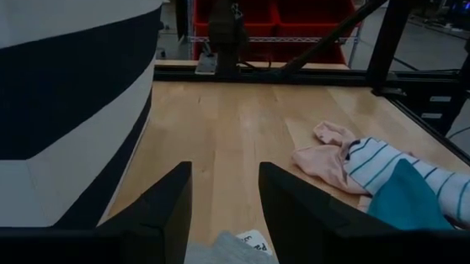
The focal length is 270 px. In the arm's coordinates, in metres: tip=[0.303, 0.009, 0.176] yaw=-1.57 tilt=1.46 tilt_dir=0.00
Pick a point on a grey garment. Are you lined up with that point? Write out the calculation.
Grey garment: at (230, 256)
Going straight down, the gripper lands: below the image
Gap right in the image ≈ 0.020 m
Gap up in the image ≈ 0.098 m
Image right, in the arm's axes = (cos(yaw), sin(yaw)) = (cos(-1.57), sin(-1.57)) = (0.001, -1.000)
Image up, in the arm's axes = (-sin(yaw), cos(yaw)) = (1.000, 0.001)
Move = gap right × image right + gap up × image up = 0.020 × (0.001, -1.000) + 0.098 × (1.000, 0.001) = (0.098, -0.020) m
Goal = tip + move = (0.303, 0.009) + (0.098, -0.020) = (0.401, -0.011) m
Distance to move = √(0.098² + (-0.020)²) = 0.100 m
Lined up (within 0.02 m)? 0.100 ≥ 0.02, so no
